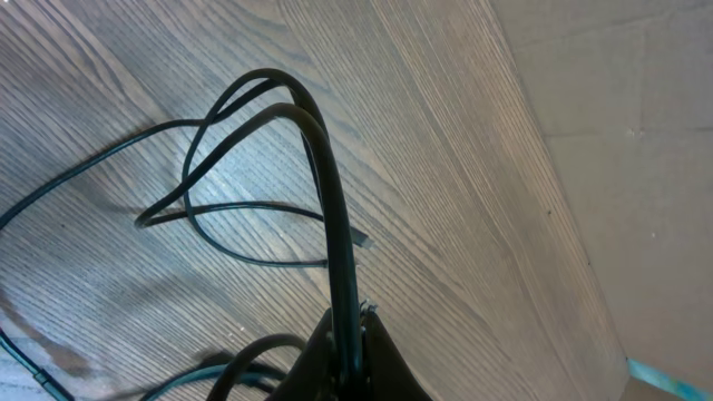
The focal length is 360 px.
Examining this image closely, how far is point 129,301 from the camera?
10.48 inches

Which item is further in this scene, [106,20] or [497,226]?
[497,226]

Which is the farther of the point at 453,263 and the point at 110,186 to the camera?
the point at 453,263

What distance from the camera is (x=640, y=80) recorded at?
408 mm

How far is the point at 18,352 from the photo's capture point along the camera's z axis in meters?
0.23

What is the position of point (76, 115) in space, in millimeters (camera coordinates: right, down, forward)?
(-185, -56, 236)

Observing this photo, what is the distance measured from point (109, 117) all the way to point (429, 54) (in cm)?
31.0

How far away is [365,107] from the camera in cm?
36.1

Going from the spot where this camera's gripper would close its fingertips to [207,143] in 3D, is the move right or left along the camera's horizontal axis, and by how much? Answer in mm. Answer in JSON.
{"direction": "left", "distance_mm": 117}

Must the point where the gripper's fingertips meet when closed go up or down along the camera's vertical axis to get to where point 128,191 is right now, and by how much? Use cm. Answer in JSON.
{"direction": "up", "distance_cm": 4.1}

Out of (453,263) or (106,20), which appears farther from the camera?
(453,263)

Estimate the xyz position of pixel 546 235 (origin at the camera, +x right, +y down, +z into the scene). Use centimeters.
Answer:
(30.4, 5.6, 58.3)

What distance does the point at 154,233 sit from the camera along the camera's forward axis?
0.27 m

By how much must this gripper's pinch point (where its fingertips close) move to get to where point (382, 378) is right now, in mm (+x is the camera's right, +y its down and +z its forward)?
(5, -4, -35)

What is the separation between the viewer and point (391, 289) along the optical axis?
409 mm

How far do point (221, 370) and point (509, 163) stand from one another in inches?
16.96

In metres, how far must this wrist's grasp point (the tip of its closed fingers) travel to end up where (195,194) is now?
0.23

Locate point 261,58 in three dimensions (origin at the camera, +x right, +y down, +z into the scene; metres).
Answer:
(-0.080, -0.117, 0.298)

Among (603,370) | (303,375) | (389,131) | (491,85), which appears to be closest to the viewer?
(303,375)

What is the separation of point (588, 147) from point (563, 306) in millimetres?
300

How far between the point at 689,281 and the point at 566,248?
178 millimetres

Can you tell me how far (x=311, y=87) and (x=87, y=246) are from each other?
21.2cm

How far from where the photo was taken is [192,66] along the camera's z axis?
0.27m

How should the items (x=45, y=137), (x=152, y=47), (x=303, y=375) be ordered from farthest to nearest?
1. (x=152, y=47)
2. (x=45, y=137)
3. (x=303, y=375)

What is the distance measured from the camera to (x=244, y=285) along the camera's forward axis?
1.030ft

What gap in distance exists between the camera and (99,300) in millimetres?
256

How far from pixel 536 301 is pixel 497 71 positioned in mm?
371
